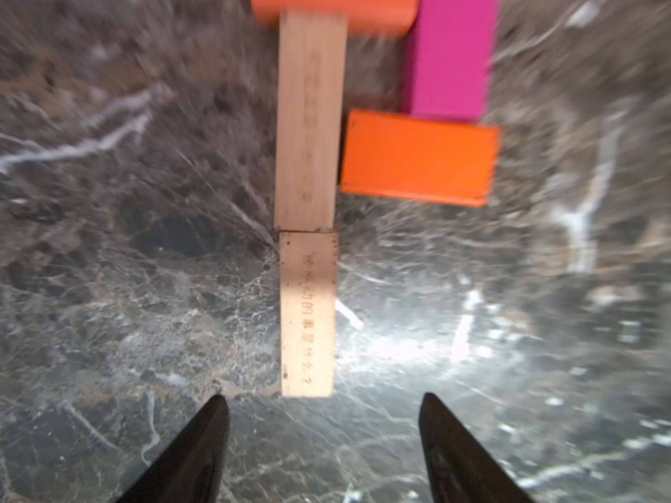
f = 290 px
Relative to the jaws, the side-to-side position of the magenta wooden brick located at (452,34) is two inches right.
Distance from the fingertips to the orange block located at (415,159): four inches.
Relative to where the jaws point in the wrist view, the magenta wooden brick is four inches up.
